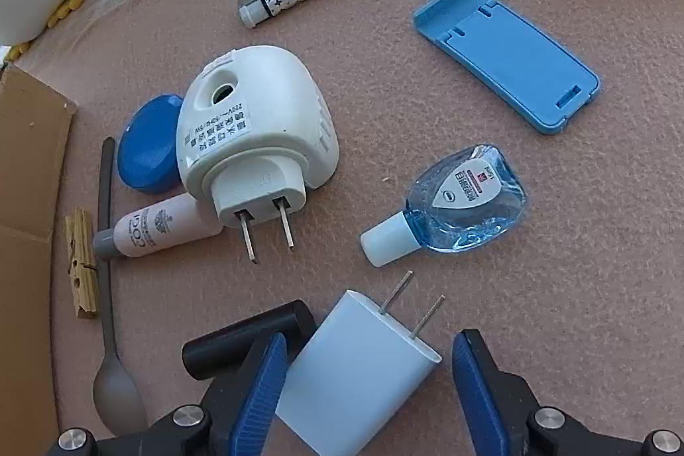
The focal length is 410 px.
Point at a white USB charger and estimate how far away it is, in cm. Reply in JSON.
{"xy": [358, 381], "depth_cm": 11.3}
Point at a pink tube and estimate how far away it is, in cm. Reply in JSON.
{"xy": [161, 227], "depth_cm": 15.1}
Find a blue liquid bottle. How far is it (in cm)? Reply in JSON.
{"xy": [451, 207], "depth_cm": 12.6}
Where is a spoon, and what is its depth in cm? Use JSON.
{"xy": [120, 398], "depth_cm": 15.3}
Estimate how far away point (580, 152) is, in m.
0.14
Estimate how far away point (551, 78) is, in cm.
14.0
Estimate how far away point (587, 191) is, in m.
0.13
